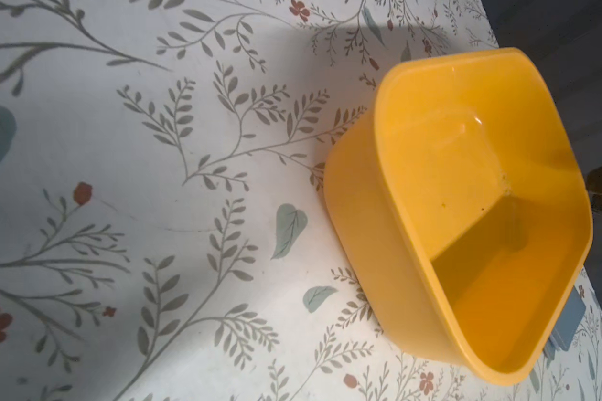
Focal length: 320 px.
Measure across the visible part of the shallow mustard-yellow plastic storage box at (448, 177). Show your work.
True size ≈ 15.5 cm
Edges: (403, 63), (527, 374)
Size in pixels = √((527 - 403)² + (374 - 63)²) = 335 px
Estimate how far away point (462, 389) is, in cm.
23.0
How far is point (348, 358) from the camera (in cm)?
18.0
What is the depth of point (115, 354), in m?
0.120
